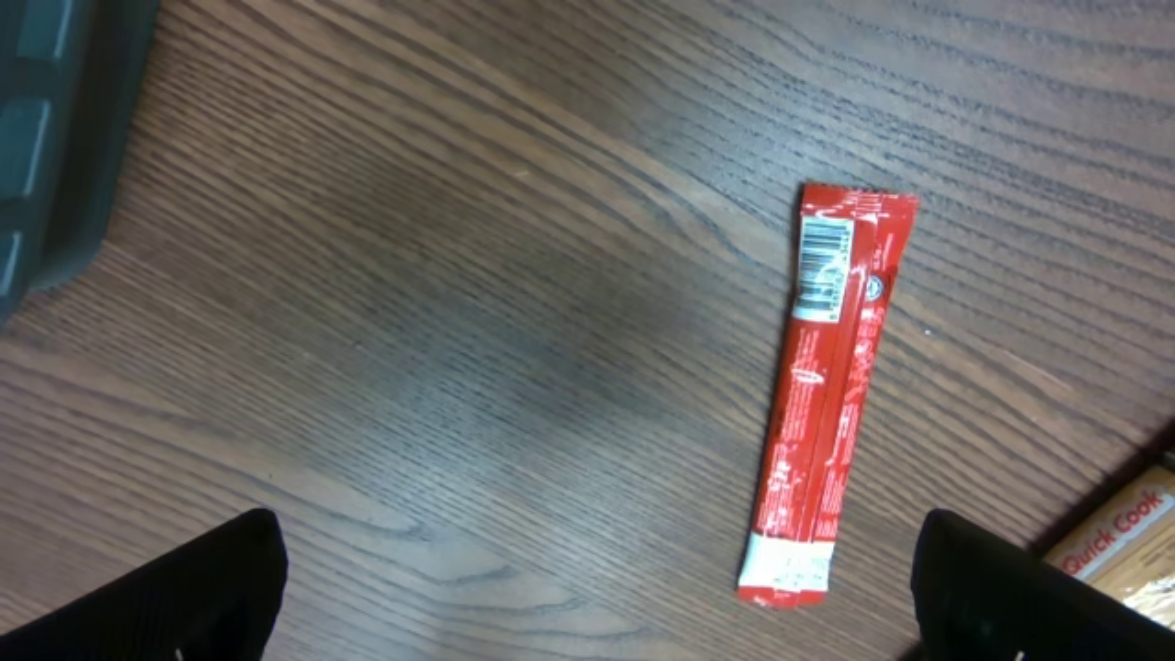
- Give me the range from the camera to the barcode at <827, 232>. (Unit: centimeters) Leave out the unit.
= 18.7
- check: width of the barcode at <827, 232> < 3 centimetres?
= yes
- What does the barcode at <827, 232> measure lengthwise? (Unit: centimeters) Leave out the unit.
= 3.2
